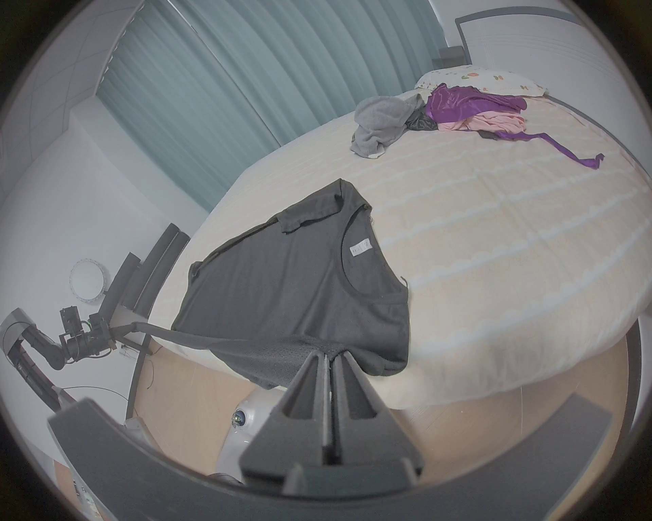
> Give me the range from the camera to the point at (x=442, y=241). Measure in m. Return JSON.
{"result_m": 0.204}
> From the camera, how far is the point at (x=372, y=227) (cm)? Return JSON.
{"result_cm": 27.5}
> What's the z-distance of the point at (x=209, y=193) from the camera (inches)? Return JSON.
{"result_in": 81.0}
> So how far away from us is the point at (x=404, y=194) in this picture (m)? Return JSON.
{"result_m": 0.285}
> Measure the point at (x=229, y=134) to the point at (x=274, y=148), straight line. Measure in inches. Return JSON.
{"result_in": 20.0}
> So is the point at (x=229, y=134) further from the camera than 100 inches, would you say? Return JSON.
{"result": false}
